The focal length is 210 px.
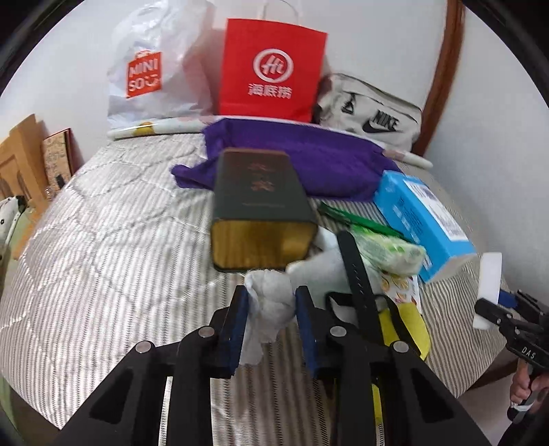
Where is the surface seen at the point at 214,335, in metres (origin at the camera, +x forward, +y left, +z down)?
(0.072, 0.022, 0.037)

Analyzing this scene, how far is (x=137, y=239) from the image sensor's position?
0.628ft

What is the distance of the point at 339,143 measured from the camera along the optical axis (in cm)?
41.3

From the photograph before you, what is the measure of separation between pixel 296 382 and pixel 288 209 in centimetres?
13.1

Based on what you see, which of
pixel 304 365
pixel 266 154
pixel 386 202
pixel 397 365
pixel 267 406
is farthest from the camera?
pixel 386 202

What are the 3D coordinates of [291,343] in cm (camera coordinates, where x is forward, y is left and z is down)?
(14.9, -1.5, 8.3)

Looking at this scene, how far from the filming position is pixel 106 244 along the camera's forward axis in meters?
0.18

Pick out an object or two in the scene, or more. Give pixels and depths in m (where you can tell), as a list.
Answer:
- white Miniso bag (154, 69)
- purple towel (299, 161): 0.336 m
- striped bed cover (120, 257): 0.172 m
- crumpled white tissue (261, 340): 0.122 m
- red paper bag (271, 69): 0.359 m

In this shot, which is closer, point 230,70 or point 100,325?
point 100,325

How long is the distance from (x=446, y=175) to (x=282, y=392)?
2.684 ft

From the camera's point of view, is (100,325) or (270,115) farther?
(270,115)

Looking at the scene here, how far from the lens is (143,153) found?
0.32m

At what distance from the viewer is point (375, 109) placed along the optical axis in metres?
0.42

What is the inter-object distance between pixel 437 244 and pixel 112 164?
0.50 meters

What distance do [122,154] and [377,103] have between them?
1.990ft

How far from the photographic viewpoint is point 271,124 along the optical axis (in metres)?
0.38

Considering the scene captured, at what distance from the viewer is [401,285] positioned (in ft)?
0.60

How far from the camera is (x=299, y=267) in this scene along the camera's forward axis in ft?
0.54
